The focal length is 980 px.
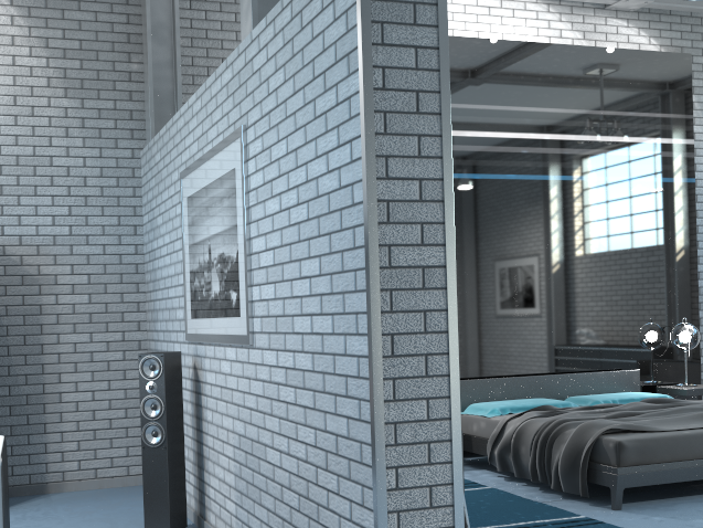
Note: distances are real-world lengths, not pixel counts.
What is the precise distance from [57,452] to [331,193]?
14.5 ft

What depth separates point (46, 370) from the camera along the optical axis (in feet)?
23.1

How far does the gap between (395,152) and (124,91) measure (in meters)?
4.66

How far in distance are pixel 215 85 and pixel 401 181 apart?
2167 millimetres

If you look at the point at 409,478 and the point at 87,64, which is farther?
the point at 87,64

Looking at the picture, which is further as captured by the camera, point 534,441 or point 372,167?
point 534,441

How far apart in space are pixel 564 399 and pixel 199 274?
3986 millimetres

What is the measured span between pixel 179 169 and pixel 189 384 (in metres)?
1.32

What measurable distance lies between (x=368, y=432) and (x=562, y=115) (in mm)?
5962

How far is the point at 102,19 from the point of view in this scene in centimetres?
736

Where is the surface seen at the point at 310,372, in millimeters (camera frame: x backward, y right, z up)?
(-3726, -156, -417)

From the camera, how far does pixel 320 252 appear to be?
142 inches

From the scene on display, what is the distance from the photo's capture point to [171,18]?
733 cm

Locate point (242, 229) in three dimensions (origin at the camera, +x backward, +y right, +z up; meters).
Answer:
(-4.58, -0.51, 0.16)

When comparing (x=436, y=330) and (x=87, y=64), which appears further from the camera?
(x=87, y=64)

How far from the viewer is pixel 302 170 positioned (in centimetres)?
378

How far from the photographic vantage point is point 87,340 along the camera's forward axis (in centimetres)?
717

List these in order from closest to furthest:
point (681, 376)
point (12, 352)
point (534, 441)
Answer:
point (534, 441) < point (12, 352) < point (681, 376)

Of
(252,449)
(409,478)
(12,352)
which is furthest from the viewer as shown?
(12,352)

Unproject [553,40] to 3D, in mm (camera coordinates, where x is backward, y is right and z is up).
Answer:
(-8767, 1773, 1956)

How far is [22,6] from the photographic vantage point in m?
7.16

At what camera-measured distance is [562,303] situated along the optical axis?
8.47m

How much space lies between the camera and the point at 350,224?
331 cm
